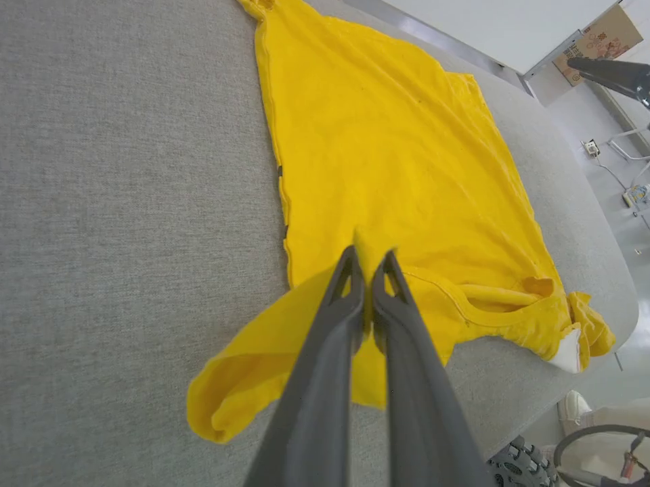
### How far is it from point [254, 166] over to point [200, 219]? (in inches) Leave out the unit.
1.9

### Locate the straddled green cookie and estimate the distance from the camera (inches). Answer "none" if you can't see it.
none

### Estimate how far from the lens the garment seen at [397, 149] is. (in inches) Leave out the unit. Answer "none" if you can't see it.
11.0

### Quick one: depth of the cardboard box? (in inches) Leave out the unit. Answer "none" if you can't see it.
78.1

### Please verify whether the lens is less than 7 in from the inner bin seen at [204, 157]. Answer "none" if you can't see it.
none

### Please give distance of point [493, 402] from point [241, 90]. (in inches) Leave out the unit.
12.3

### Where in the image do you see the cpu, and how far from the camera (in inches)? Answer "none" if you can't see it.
none

